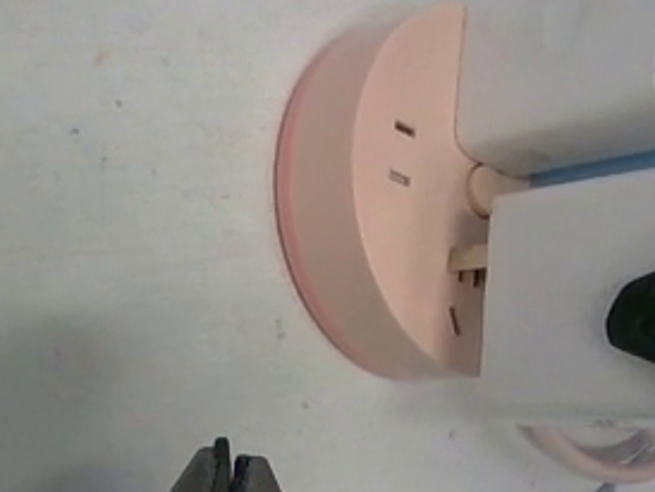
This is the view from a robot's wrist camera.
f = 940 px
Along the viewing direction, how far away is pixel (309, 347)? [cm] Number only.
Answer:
24.7
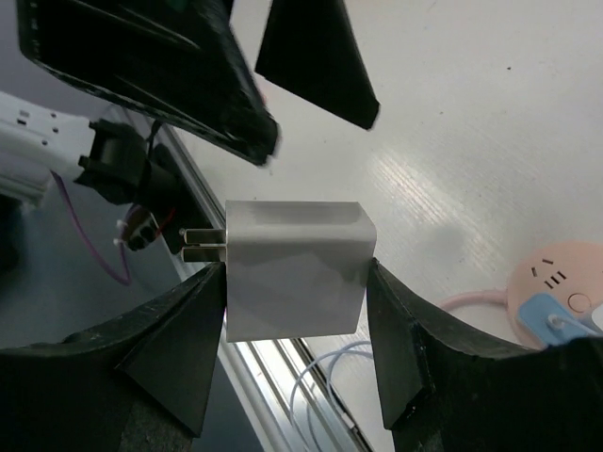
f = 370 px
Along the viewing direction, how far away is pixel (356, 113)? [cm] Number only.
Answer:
18.8
